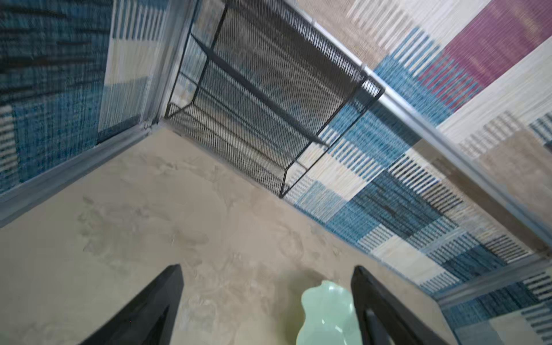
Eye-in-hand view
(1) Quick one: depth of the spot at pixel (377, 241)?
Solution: 68.4 centimeters.
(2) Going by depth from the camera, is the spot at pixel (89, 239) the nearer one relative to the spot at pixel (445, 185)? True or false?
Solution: True.
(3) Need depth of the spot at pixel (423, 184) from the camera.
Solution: 56.0 centimeters.
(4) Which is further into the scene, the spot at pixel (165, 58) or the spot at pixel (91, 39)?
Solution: The spot at pixel (165, 58).
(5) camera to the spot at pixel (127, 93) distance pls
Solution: 44.3 centimeters.
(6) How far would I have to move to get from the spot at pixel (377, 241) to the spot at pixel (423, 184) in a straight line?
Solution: 24.5 centimeters.
